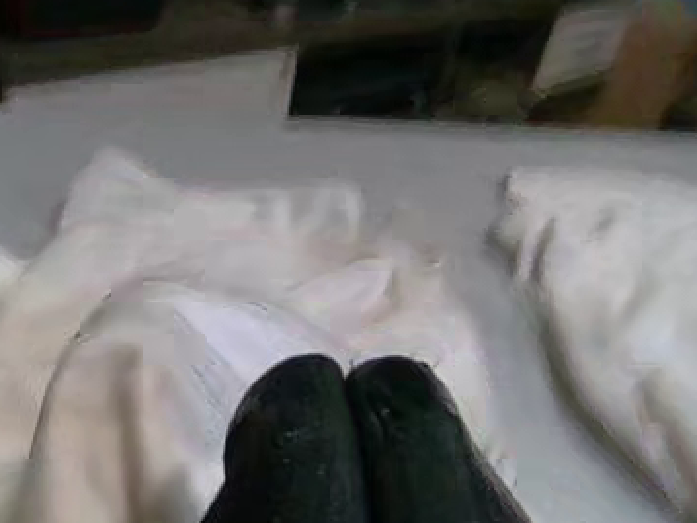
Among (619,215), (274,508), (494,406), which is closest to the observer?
(274,508)

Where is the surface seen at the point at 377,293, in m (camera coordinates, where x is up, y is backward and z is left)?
(-0.018, -0.422, -0.016)

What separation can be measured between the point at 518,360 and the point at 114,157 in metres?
0.259

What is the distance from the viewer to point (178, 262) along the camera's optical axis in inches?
14.44

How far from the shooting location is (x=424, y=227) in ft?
1.769

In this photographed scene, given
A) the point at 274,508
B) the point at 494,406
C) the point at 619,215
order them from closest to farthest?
the point at 274,508 → the point at 494,406 → the point at 619,215

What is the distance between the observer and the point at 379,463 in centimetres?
7.4

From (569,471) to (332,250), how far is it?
179 millimetres

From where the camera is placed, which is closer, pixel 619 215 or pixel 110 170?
pixel 110 170

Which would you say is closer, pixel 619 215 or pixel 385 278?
pixel 385 278

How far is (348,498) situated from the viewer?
67mm

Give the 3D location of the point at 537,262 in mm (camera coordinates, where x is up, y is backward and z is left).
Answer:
(-2, -497, -115)

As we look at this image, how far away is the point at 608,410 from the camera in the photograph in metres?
0.377

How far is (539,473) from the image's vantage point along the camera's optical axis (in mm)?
336

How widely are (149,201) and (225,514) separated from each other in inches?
14.50

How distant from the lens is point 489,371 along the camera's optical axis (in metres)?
0.399

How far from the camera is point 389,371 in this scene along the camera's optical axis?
89mm

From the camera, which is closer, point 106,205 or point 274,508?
point 274,508

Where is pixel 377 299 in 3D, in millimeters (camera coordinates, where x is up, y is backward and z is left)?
(-21, -420, -15)

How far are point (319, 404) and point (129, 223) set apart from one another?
1.084 feet

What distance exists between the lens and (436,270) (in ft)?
1.577

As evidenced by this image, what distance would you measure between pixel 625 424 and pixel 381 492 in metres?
0.328

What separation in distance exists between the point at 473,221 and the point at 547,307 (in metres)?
0.117
